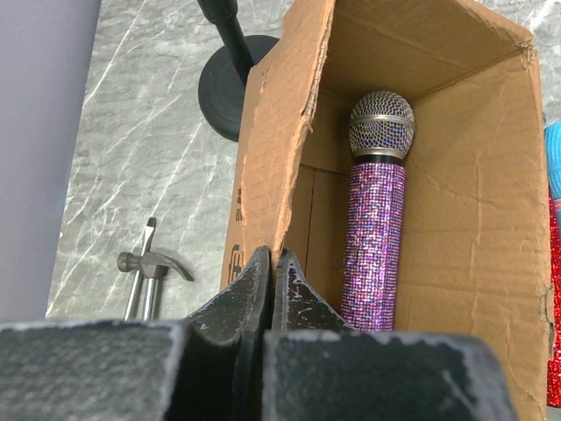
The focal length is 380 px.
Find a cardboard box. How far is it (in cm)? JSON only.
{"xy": [436, 50], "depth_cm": 22.9}
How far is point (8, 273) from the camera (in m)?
0.337
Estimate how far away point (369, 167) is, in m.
0.273
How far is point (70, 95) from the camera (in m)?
0.395
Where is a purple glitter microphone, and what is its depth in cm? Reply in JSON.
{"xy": [381, 118], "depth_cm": 27.1}
